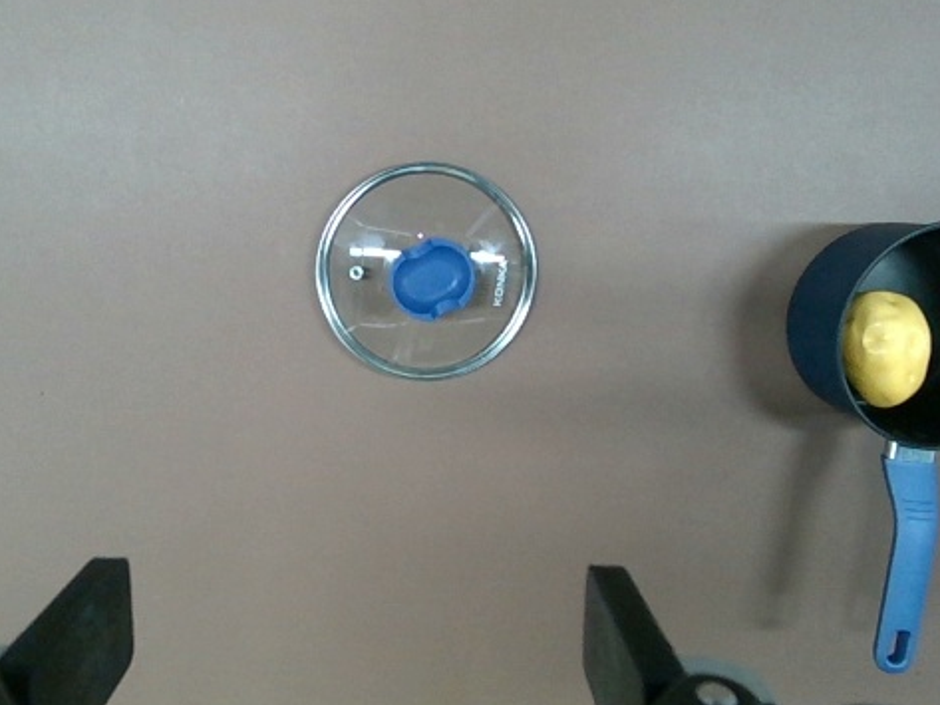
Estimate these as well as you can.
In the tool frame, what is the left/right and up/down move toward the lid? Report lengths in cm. That's 2.2 centimeters right and 6.1 centimeters up.
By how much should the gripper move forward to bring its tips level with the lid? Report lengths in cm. Around 41.2 centimeters forward.
